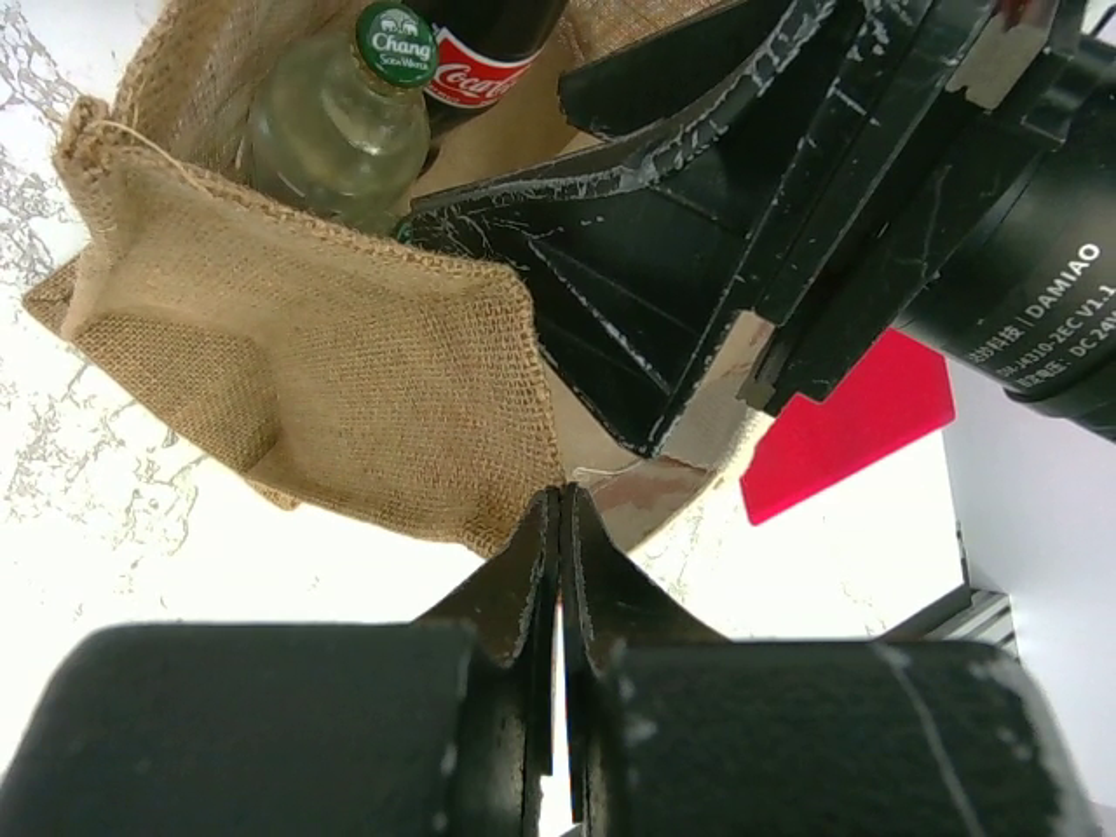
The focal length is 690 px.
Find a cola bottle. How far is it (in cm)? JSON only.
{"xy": [490, 39], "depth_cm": 24.5}
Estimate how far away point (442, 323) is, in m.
0.150
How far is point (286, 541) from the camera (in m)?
0.343
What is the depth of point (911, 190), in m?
0.107
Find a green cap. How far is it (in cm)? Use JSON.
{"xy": [396, 44], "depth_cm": 20.9}
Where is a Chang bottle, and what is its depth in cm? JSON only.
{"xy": [335, 143], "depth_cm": 23.8}
